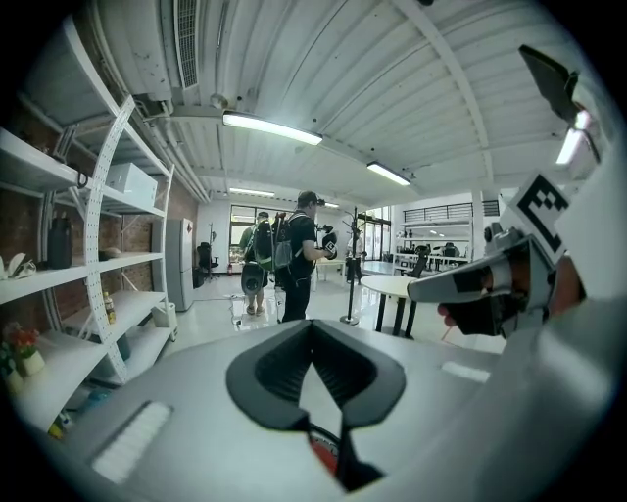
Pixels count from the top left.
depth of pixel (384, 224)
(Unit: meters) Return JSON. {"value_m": 4.843}
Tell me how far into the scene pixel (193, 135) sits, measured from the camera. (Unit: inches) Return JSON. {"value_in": 65.0}
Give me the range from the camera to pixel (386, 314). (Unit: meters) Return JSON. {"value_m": 2.269}
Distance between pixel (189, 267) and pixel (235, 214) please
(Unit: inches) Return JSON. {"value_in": 116.5}
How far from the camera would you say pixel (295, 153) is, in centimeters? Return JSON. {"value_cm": 248.1}
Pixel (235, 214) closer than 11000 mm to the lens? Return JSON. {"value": true}
